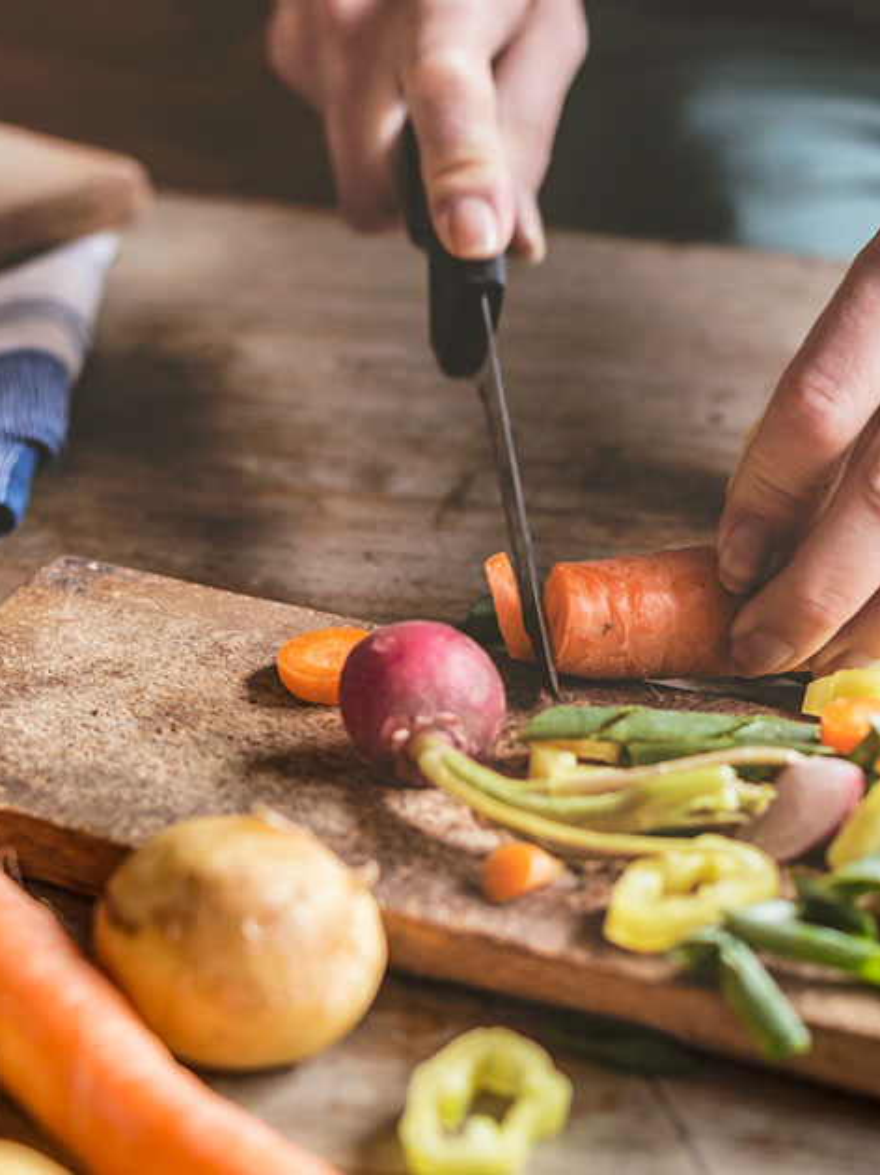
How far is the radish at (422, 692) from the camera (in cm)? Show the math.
Edge pixels: (337, 701), (507, 701)
Physical size ≈ 3.3 cm
Apparent size = 507 - 337 = 170 px
Focal length ≈ 3610 px
Depth = focal length · physical size / apparent size = 3610 · 3.3 / 170 = 70.1 cm
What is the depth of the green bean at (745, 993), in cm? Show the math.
Edge pixels: (697, 934), (805, 1055)
Physical size ≈ 2.9 cm
Apparent size = √((805 - 697)² + (1055 - 934)²) = 162 px
Depth = focal length · physical size / apparent size = 3610 · 2.9 / 162 = 64.6 cm
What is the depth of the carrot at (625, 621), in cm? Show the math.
Edge pixels: (497, 618), (736, 610)
Physical size ≈ 5.0 cm
Apparent size = √((736 - 497)² + (618 - 610)²) = 239 px
Depth = focal length · physical size / apparent size = 3610 · 5.0 / 239 = 75.5 cm
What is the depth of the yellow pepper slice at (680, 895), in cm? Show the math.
Edge pixels: (602, 936), (766, 855)
Physical size ≈ 3.4 cm
Apparent size = √((766 - 602)² + (936 - 855)²) = 183 px
Depth = focal length · physical size / apparent size = 3610 · 3.4 / 183 = 67.1 cm
